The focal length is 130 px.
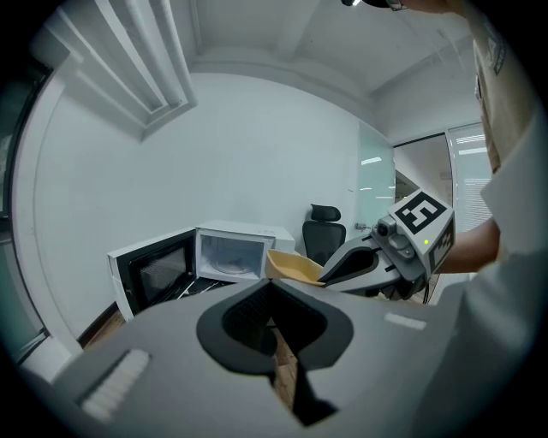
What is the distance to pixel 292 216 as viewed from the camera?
1.244 m

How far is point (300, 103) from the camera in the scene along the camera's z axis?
1.156 meters

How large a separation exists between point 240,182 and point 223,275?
0.816 meters

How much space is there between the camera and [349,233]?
55.54 inches

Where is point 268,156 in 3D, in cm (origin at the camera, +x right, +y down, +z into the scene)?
(-4.7, -57.8, 114.3)

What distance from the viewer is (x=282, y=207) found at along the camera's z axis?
3.994ft

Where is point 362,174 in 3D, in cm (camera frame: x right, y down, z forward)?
(113.0, -55.4, 140.4)

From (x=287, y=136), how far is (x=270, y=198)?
0.653 meters

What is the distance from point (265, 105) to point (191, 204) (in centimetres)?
122.3

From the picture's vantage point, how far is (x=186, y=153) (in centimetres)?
97.5

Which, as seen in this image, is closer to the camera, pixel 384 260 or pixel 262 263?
pixel 384 260

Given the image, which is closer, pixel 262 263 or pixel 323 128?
pixel 262 263

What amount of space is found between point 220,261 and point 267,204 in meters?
0.688

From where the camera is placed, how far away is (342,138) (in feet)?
4.277

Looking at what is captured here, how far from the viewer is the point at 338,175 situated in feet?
4.352

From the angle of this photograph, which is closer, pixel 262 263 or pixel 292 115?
pixel 262 263

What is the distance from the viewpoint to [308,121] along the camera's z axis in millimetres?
1195

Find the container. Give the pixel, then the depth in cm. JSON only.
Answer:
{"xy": [289, 265], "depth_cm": 30.4}
